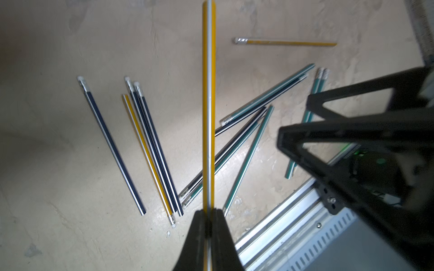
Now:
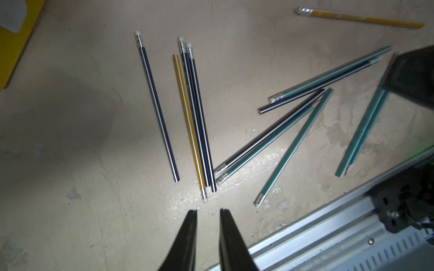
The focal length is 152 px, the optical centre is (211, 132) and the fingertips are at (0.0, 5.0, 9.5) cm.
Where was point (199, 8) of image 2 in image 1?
[141, 47]
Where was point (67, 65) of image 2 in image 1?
[3, 120]
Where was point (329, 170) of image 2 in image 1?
[280, 174]
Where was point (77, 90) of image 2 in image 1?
[19, 144]
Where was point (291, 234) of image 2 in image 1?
[256, 234]
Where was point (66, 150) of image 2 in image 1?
[16, 209]
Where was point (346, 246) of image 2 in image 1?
[301, 234]
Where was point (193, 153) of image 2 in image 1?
[156, 184]
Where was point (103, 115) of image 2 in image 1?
[54, 165]
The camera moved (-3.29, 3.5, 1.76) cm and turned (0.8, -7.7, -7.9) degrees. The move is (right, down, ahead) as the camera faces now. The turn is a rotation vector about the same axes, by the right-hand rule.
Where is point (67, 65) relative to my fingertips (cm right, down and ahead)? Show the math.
Same point in image 1: (3, 120)
Lens distortion: small, but non-square pixels can throw off triangulation
Estimated depth ≈ 18.0 cm
Right of the camera ≈ -17.1 cm
Down from the camera ≈ -7.4 cm
Offset = (right, down, depth) − fingertips = (-17.1, -7.4, 18.0) − (0.0, 5.0, 9.5) = (-17.1, -12.4, 8.5) cm
Would closing now pinch that exact spot? no
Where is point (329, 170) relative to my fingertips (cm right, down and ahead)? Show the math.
Same point in image 1: (280, 174)
Lens distortion: small
With the camera's turn undone = (280, 174) rotated by (-0.8, 7.7, 7.9) degrees = (299, 191)
Disparity in x = 299 − 329 = -30 px
Pixels from centre = 299 − 211 = 88 px
Depth = (focal length × move right − pixels from centre × move ahead) / disparity = (152 × (-3.29) − 88 × 1.76) / (-30) = (-500.08 − 154.88) / (-30) = -654.96 / (-30) = 21.8 cm
Right of the camera ≈ 17.1 cm
Down from the camera ≈ 5.2 cm
Offset = (right, down, depth) − fingertips = (17.1, 5.2, 21.8) − (0.0, 5.0, 9.5) = (17.1, 0.2, 12.3) cm
Would closing now pinch that exact spot? no
